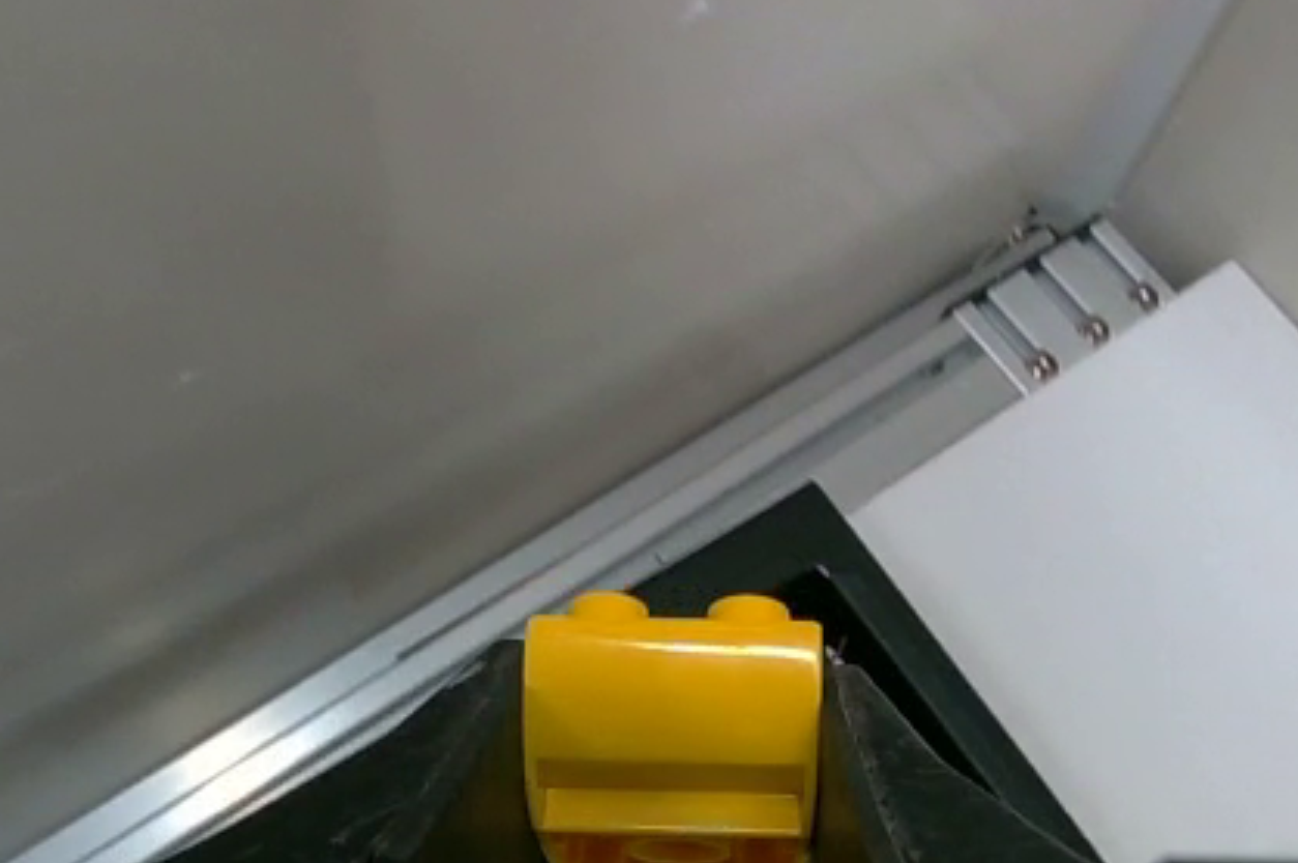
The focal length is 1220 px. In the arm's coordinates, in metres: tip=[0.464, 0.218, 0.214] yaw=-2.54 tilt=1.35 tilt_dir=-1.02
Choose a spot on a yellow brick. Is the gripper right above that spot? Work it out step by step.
Yellow brick: pixel (669, 743)
Spot straight below the gripper: (673, 687)
Error right in the image ≈ -0.003 m
Error up in the image ≈ -0.011 m
Image right, in the arm's axes = (cos(yaw), sin(yaw)) = (cos(-2.54), sin(-2.54)) = (-0.824, -0.566)
Image up, in the arm's axes = (-sin(yaw), cos(yaw)) = (0.566, -0.824)
Move = error right * image right + error up * image up = -0.003 * (-0.824, -0.566) + (-0.011) * (0.566, -0.824) = (-0.004, 0.011) m
Goal = tip + move = (0.464, 0.218) + (-0.004, 0.011) = (0.460, 0.229) m
Distance to move = sqrt((-0.004)^2 + 0.011^2) = 0.012 m
Lined up (within 0.02 m)? 0.012 < 0.02, so yes
